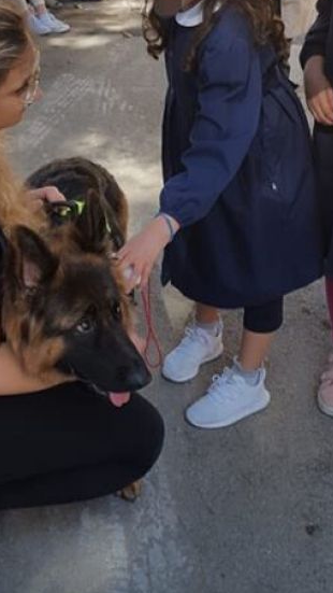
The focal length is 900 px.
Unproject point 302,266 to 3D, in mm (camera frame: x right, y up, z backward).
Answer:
(446, 101, -2989)

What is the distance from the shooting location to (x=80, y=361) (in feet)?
7.59

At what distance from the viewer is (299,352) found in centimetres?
362

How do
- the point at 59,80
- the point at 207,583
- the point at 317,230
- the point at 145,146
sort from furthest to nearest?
1. the point at 59,80
2. the point at 145,146
3. the point at 317,230
4. the point at 207,583

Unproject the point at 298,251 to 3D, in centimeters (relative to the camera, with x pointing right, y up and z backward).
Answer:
(43, 15, -297)

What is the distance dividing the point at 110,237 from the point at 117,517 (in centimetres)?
86

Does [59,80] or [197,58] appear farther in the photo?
[59,80]

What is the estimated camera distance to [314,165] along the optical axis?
3.06m

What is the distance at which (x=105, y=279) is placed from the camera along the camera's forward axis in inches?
92.2

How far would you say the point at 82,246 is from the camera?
2395 mm

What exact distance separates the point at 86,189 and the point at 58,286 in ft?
3.00

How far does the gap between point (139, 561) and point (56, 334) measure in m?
0.76

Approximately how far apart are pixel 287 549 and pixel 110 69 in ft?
16.4

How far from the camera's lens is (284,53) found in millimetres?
2822

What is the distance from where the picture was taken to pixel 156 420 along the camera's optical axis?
8.66ft

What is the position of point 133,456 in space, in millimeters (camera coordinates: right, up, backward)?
(-96, -461, -2625)

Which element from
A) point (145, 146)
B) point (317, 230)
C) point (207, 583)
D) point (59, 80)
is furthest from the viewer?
point (59, 80)

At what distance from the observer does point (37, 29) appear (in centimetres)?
785

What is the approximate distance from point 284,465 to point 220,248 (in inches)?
29.2

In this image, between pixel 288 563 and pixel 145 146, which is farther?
pixel 145 146

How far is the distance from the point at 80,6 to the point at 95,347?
24.0 feet

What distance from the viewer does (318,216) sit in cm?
303

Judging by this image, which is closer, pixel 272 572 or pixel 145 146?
pixel 272 572
